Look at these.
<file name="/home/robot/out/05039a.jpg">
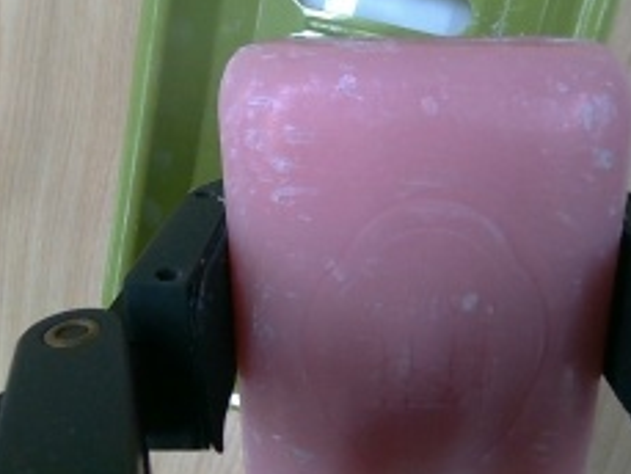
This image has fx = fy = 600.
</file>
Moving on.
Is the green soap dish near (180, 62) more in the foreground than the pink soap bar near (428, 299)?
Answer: no
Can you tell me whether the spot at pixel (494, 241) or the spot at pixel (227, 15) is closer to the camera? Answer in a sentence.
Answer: Between the spot at pixel (494, 241) and the spot at pixel (227, 15), the lens is nearest to the spot at pixel (494, 241).
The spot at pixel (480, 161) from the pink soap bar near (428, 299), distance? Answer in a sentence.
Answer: The segment joining the spot at pixel (480, 161) and the pink soap bar near (428, 299) has a length of 1.8 cm.
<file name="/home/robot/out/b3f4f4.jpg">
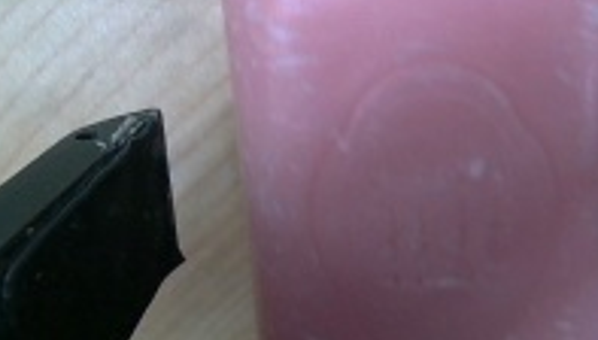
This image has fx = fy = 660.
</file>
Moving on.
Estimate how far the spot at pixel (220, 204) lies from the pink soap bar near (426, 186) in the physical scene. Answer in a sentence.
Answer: In the real scene, the pink soap bar near (426, 186) and the spot at pixel (220, 204) are separated by 4.8 cm, point to point.
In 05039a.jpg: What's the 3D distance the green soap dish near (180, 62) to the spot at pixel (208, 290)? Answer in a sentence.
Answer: The real-world distance between the green soap dish near (180, 62) and the spot at pixel (208, 290) is approximately 7.1 cm.
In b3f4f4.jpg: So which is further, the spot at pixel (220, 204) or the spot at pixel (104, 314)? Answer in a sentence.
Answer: Between the spot at pixel (220, 204) and the spot at pixel (104, 314), the object deeper in the scene is the spot at pixel (220, 204).
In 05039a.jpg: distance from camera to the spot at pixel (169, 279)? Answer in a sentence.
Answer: The depth at the spot at pixel (169, 279) is 7.5 cm.
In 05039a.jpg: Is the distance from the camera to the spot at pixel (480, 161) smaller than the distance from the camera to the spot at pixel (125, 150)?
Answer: yes
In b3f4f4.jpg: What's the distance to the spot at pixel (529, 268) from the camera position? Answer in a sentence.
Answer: The spot at pixel (529, 268) sits 8.3 cm from the camera.
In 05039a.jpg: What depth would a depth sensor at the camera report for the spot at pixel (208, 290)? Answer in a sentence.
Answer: From the lens, the spot at pixel (208, 290) is about 7.6 cm away.
